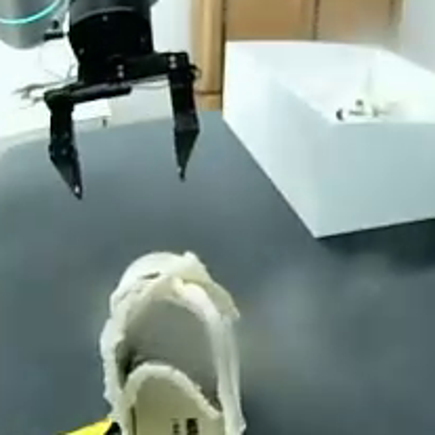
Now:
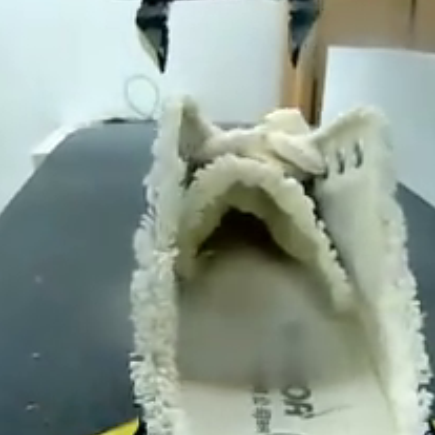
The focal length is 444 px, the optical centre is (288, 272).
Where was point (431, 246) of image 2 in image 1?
[305, 288]
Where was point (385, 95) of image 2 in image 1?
[275, 116]
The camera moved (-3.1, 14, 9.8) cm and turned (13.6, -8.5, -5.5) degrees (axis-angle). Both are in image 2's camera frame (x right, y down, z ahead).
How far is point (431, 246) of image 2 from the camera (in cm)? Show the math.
In image 1: (305, 288)
Lens distortion: too large to triangulate
Estimated depth ≈ 31.5 cm
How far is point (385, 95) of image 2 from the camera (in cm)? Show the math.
In image 1: (275, 116)
Lens distortion: too large to triangulate
Estimated depth ≈ 47.4 cm
